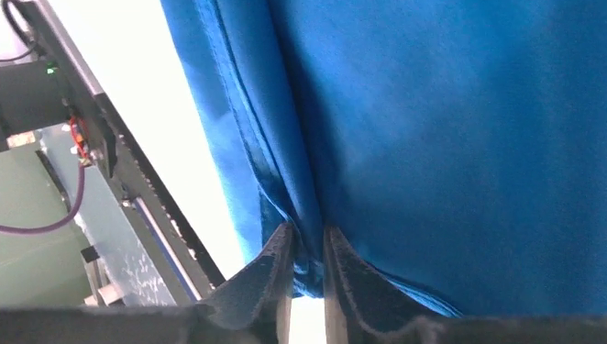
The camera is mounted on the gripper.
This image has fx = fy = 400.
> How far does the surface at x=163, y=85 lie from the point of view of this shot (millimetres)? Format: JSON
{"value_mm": 241}
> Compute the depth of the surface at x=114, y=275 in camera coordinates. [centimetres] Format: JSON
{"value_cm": 70.9}
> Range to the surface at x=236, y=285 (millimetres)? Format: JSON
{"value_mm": 88}
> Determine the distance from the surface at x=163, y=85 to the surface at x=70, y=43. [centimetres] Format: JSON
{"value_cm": 19.7}
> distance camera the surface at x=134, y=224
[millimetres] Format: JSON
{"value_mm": 417}
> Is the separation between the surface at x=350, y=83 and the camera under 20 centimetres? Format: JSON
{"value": true}
